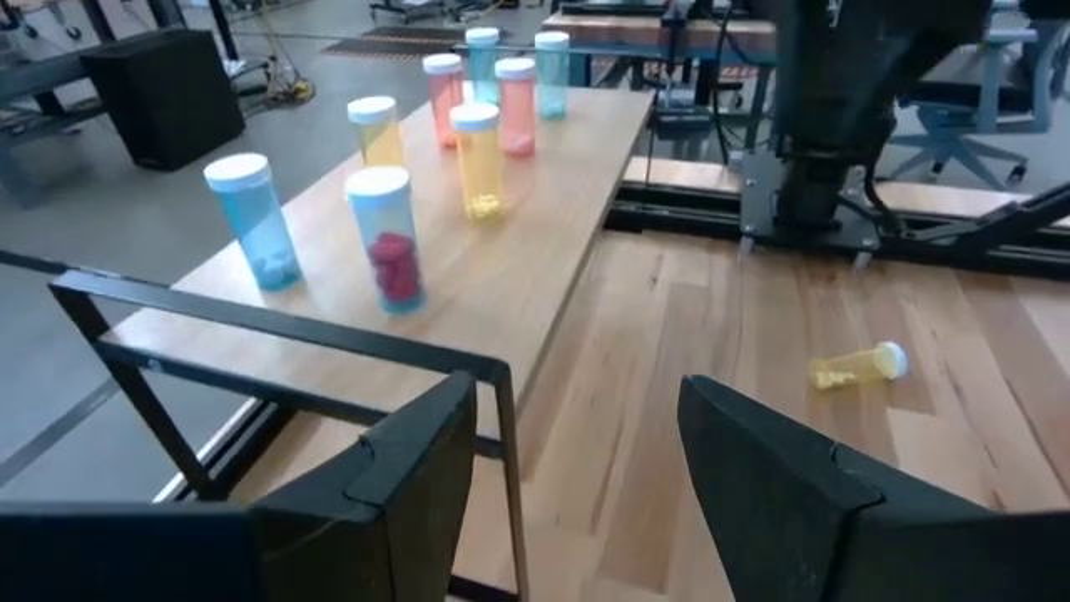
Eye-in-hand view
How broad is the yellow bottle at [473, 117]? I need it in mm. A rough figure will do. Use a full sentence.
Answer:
The true width of the yellow bottle at [473, 117] is 23 millimetres.
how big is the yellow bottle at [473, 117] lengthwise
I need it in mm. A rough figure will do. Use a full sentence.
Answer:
Measured end to end, the yellow bottle at [473, 117] is approximately 63 millimetres.
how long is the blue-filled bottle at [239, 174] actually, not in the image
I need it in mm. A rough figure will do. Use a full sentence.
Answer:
The true length of the blue-filled bottle at [239, 174], not its pixel size, is 63 millimetres.
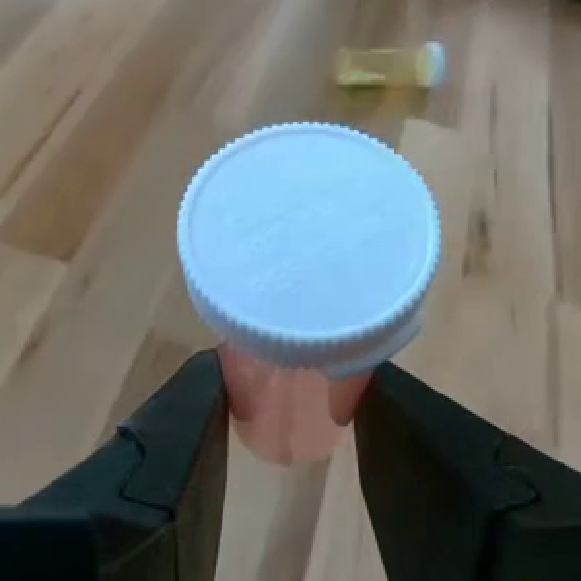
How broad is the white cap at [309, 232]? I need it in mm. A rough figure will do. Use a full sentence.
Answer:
The true width of the white cap at [309, 232] is 28 millimetres.
